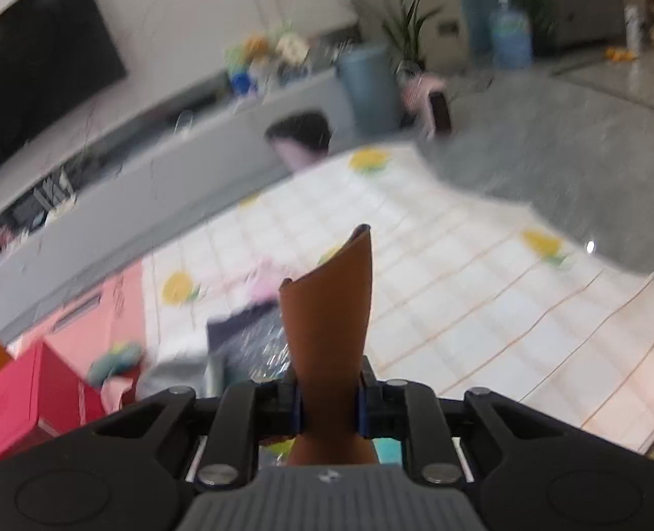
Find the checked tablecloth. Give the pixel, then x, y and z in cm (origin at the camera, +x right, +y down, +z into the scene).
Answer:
(490, 287), at (14.8, 2.0, 32.3)

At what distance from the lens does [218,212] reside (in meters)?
1.548

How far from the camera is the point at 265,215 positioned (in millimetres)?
536

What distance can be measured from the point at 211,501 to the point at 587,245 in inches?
41.61

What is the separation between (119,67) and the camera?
1.349 m

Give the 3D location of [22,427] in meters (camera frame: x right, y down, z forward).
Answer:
(-0.236, 0.122, 0.203)

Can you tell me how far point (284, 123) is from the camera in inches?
56.07

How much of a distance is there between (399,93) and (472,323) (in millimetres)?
1529

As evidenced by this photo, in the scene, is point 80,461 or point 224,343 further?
point 224,343

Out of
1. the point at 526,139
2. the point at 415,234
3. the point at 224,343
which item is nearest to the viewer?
the point at 224,343

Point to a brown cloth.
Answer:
[331,333]

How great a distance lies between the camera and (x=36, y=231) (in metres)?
1.414

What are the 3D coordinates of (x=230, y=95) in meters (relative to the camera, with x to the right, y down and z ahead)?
(-0.487, -0.859, 1.747)

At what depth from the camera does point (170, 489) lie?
5.0cm

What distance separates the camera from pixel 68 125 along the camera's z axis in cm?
145.0

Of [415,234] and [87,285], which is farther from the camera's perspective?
[87,285]

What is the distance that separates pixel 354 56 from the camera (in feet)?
4.721

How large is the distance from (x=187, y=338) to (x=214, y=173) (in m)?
1.402

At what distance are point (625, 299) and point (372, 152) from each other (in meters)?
0.450
